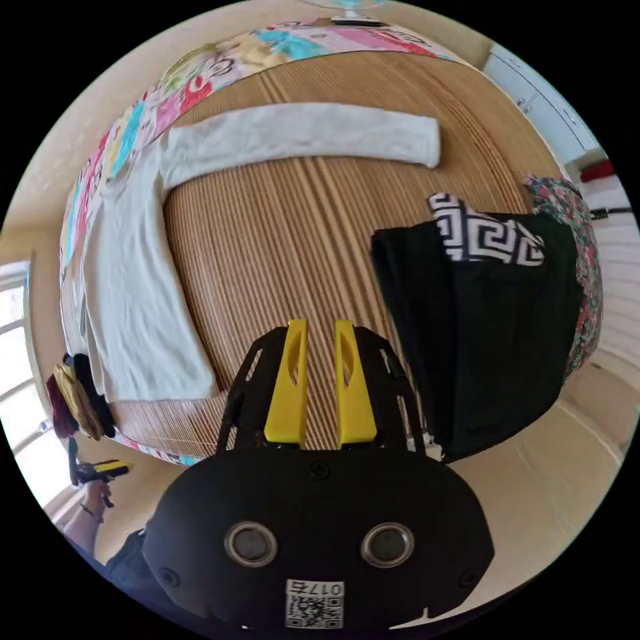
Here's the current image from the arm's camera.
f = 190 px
what is distance of pixel (398, 318) to the camera
I need it in inches. Answer in JSON.
=> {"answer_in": 7.7}
what is distance of pixel (385, 300) to the camera
I need it in inches. Answer in JSON.
=> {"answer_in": 7.8}
what is distance of pixel (331, 443) to the camera
I need it in inches. Answer in JSON.
=> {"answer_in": 9.2}
what is distance of pixel (417, 387) to the camera
I need it in inches. Answer in JSON.
=> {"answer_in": 8.2}
